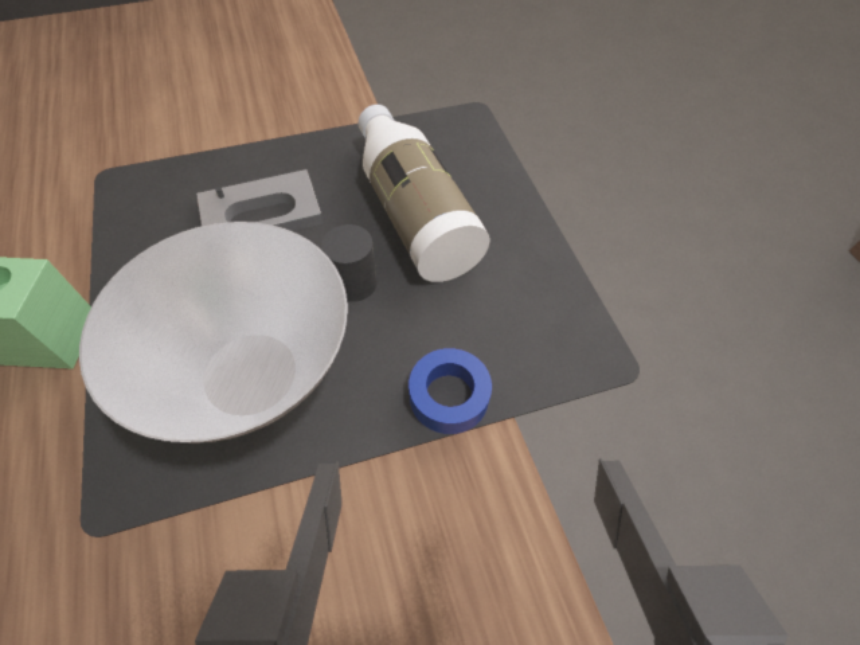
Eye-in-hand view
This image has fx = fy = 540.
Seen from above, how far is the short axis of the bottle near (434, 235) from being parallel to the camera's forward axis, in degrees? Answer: 66 degrees
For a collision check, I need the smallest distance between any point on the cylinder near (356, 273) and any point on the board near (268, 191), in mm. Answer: 51 millimeters
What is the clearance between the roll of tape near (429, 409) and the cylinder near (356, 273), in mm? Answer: 75 millimeters
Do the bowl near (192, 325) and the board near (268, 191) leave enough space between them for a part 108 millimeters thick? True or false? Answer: false
